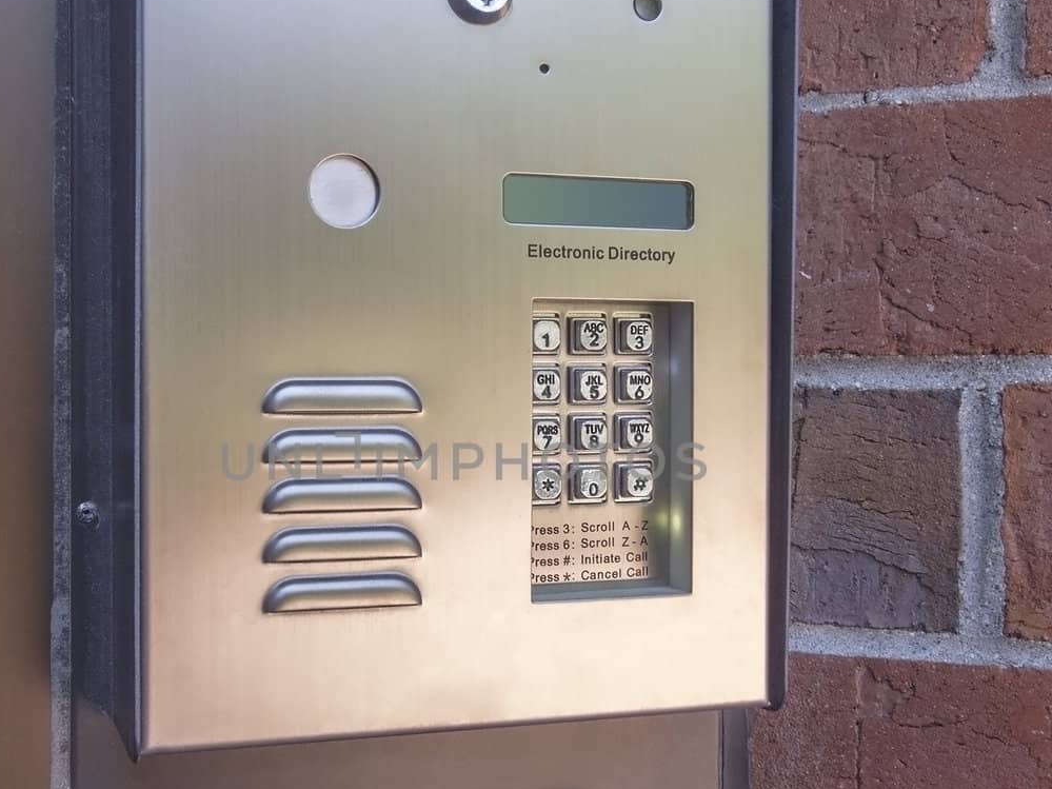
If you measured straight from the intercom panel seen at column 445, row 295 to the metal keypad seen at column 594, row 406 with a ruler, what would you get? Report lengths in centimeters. 6.5 centimetres
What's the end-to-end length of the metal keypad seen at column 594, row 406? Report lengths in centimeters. 6.3 centimetres
